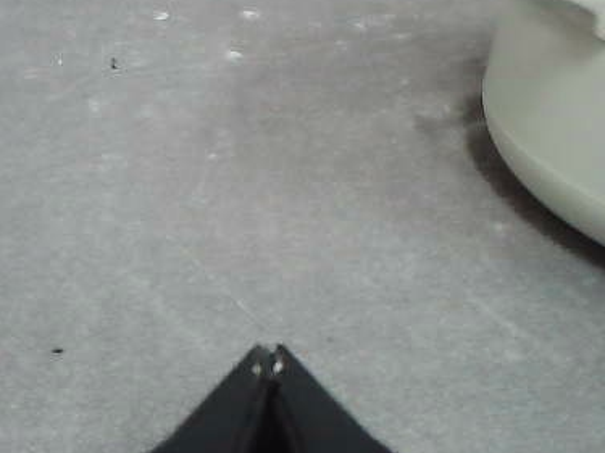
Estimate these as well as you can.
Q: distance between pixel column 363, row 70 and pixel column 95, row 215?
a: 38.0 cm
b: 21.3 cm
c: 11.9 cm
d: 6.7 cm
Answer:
b
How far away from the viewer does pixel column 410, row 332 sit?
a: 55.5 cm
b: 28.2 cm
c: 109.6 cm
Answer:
b
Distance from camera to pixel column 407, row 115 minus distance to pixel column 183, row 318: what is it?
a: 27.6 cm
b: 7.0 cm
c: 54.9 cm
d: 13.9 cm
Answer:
d
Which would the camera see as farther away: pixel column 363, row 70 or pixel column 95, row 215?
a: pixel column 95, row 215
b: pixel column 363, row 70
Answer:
b
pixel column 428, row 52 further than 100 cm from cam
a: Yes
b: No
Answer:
b
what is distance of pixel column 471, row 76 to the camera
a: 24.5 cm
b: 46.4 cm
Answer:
b
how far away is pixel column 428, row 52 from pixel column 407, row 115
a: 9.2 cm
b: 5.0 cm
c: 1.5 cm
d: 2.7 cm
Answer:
a
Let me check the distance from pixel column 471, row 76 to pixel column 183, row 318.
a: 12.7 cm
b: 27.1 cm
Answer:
b
